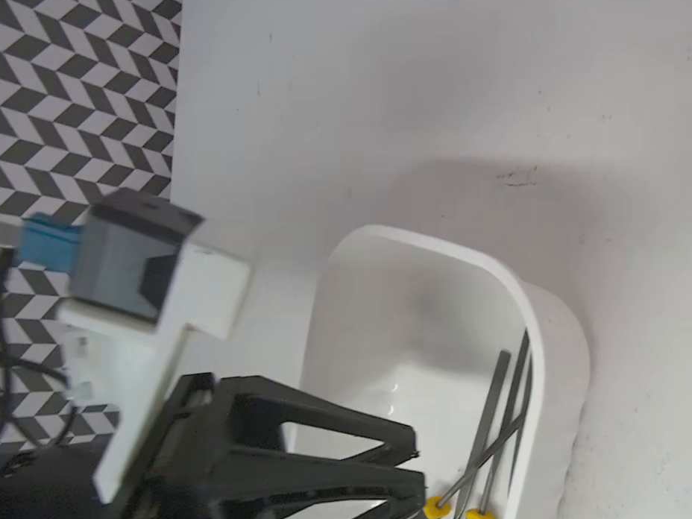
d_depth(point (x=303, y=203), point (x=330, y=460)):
233 millimetres
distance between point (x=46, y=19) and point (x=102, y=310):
623 millimetres
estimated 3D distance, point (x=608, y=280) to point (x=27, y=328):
645 millimetres
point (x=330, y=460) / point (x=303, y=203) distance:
261 millimetres
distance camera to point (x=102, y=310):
171 millimetres
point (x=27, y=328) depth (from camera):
663 millimetres
